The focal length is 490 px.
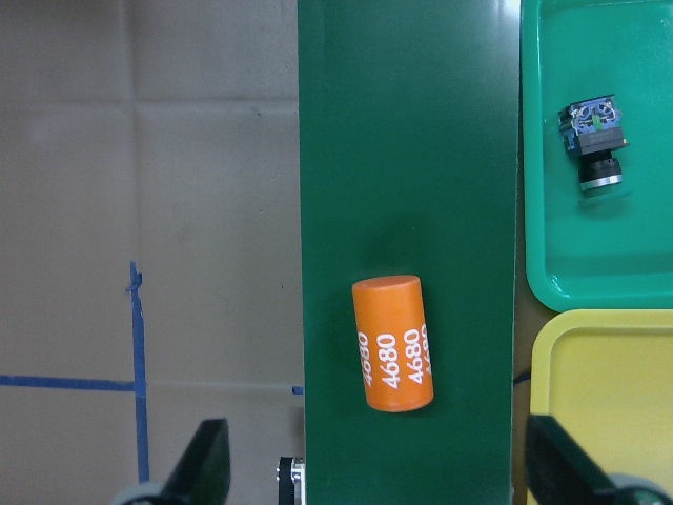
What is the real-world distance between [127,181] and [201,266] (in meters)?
0.097

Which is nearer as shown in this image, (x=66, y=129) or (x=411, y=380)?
(x=411, y=380)

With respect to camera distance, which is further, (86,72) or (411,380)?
(86,72)

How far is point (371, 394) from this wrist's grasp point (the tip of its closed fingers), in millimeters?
173

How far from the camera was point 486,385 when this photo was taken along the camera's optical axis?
1.126 ft

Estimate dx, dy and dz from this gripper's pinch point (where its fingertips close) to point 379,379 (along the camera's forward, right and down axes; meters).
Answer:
(0.162, 0.013, 0.026)

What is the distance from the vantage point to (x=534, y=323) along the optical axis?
405mm

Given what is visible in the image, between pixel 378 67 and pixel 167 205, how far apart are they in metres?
0.216

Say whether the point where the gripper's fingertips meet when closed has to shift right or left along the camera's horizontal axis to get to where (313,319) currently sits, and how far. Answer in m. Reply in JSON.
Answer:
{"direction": "left", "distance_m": 0.031}

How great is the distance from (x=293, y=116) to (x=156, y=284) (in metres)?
0.189

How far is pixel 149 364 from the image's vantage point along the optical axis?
17.12 inches

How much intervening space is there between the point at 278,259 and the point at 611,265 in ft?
0.908

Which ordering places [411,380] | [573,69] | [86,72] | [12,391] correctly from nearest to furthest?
[411,380] < [573,69] < [86,72] < [12,391]

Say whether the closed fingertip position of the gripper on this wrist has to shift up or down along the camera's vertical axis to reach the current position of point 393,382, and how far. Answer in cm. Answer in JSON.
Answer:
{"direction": "down", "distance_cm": 2.7}

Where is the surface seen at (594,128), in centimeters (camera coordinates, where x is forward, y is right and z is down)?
(36.2, 18.8, -9.0)

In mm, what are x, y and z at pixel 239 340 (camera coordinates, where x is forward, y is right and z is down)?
(427, -91, 80)

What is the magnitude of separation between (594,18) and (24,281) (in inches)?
20.95

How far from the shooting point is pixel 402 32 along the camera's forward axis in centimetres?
32.4

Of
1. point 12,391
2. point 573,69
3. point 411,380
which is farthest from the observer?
point 12,391

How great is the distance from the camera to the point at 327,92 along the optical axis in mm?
331

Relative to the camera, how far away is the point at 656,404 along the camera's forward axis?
404mm

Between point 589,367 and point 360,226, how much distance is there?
0.770ft

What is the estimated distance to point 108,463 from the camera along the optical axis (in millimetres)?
446

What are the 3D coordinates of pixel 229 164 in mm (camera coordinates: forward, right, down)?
(413, -96, -72)

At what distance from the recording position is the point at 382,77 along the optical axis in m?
0.327

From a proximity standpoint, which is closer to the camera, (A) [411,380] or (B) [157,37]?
(A) [411,380]

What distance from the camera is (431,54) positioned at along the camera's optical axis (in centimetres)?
32.4
